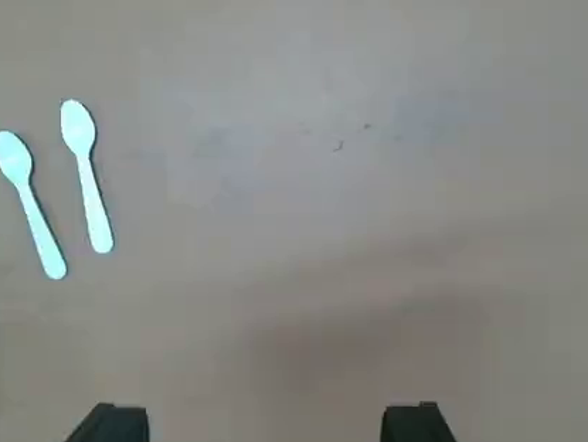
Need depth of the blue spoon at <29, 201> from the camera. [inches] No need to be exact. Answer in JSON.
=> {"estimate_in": 23}
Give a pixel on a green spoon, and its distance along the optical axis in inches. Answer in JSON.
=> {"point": [88, 173], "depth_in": 22}
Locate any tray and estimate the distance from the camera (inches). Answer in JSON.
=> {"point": null, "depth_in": null}
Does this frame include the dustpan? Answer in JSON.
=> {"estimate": false}
